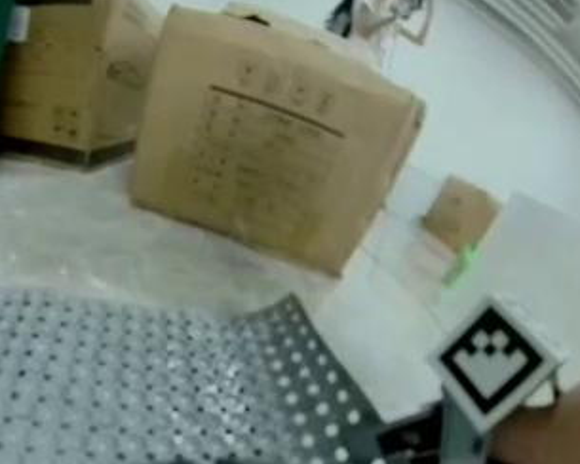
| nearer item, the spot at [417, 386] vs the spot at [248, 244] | spot at [417, 386] |
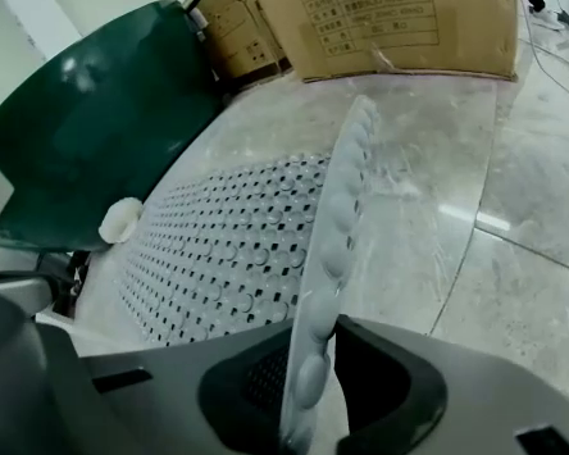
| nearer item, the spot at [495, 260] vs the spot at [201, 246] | spot at [495, 260] |
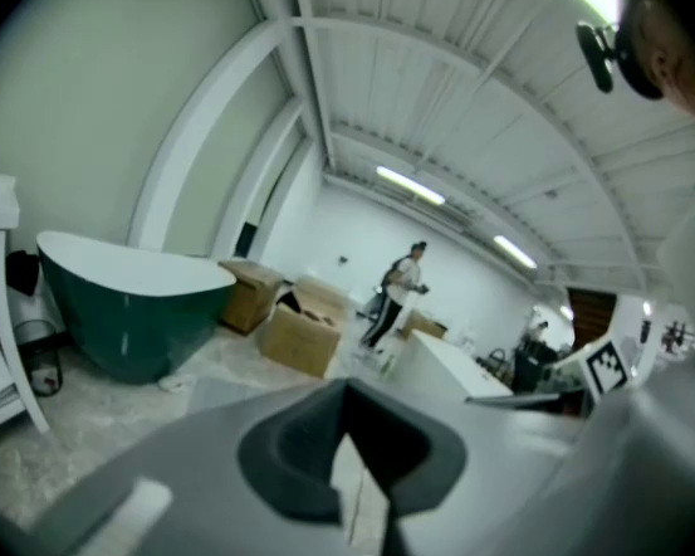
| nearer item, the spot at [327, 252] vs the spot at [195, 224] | spot at [195, 224] |
